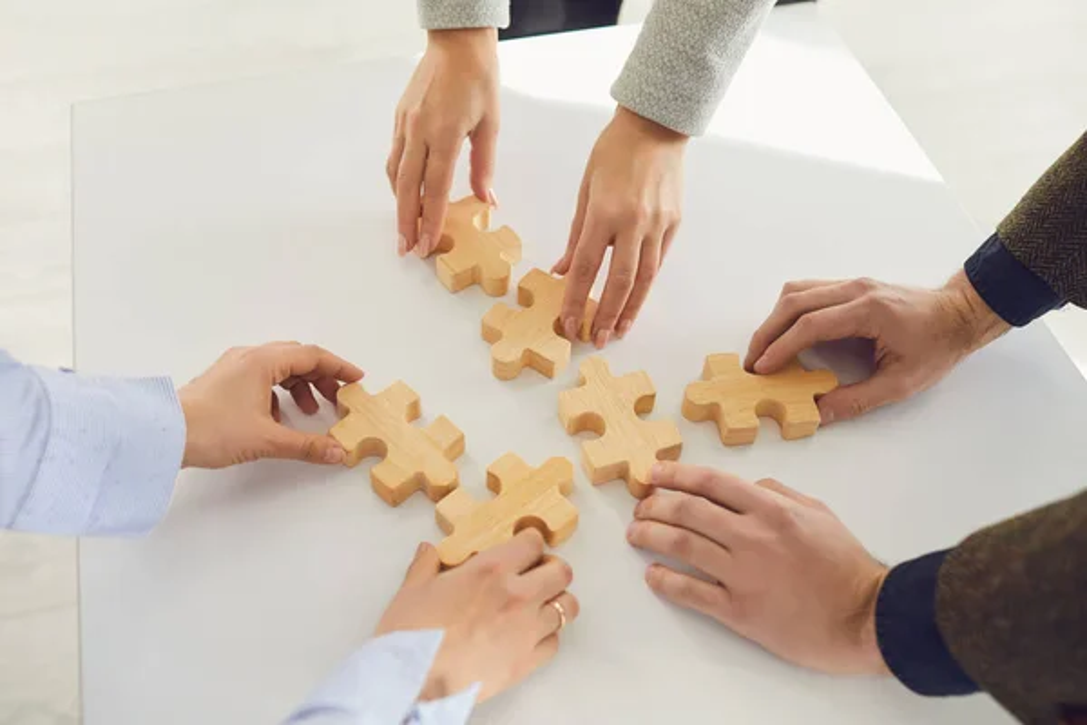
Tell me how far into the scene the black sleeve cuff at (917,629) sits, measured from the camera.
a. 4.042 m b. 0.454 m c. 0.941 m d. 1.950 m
c.
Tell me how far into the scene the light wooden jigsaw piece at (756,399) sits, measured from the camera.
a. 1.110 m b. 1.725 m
a.
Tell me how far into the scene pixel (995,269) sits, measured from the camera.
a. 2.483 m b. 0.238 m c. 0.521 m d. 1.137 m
d.
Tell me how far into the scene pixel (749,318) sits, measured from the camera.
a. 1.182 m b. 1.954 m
a.
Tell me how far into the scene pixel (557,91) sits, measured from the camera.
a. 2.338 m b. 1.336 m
b.
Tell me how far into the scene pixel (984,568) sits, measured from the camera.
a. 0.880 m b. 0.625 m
a.
